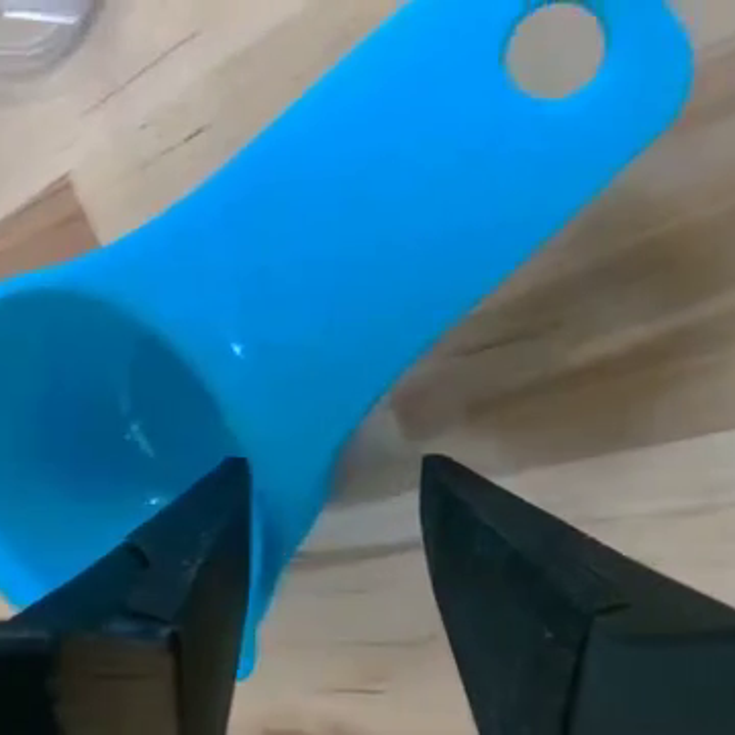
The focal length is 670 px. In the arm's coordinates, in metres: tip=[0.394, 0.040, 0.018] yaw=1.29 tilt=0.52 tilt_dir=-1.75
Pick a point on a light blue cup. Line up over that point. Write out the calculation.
Light blue cup: pixel (290, 307)
Where the gripper would land: (346, 483)
Error right in the image ≈ -0.003 m
Error up in the image ≈ 0.033 m
Image right, in the arm's axes = (cos(yaw), sin(yaw)) = (cos(1.29), sin(1.29)) = (0.277, 0.961)
Image up, in the arm's axes = (-sin(yaw), cos(yaw)) = (-0.961, 0.277)
Move = error right · image right + error up · image up = -0.003 · (0.277, 0.961) + 0.033 · (-0.961, 0.277) = (-0.033, 0.006) m
New position = tip + move = (0.394, 0.040) + (-0.033, 0.006) = (0.361, 0.046) m
Length of the move = √((-0.033)² + 0.006²) = 0.034 m
Lined up before the move (within 0.02 m)? 0.034 ≥ 0.02, so no
